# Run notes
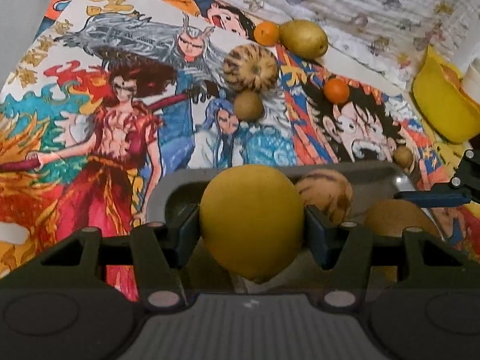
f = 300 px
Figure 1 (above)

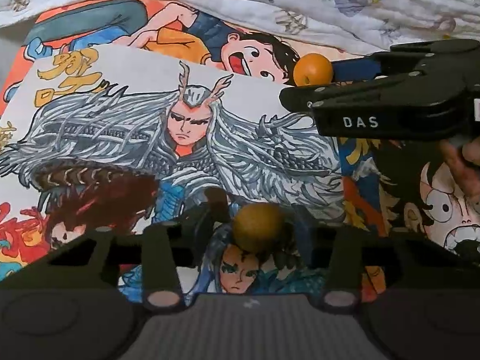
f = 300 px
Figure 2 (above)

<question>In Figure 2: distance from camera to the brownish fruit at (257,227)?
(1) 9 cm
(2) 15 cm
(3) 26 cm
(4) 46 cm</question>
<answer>(2)</answer>
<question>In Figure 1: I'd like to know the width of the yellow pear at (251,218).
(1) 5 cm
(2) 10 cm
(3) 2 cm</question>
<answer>(1)</answer>
